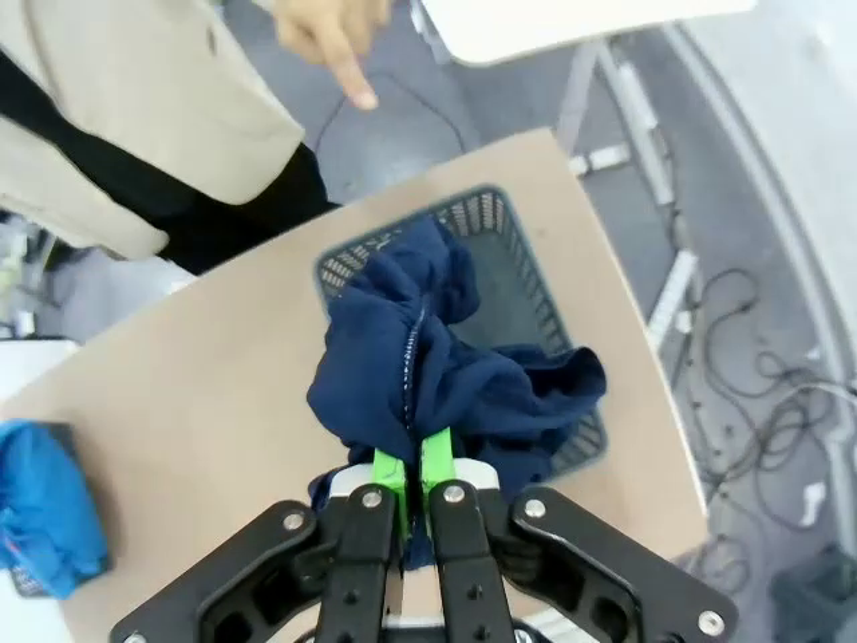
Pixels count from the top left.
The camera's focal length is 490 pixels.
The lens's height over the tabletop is 59.9 cm.
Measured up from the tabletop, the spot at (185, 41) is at 19.7 cm.
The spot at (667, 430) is 0.0 cm above the tabletop.
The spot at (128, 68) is 24.2 cm above the tabletop.
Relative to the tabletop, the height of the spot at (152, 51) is 22.7 cm.
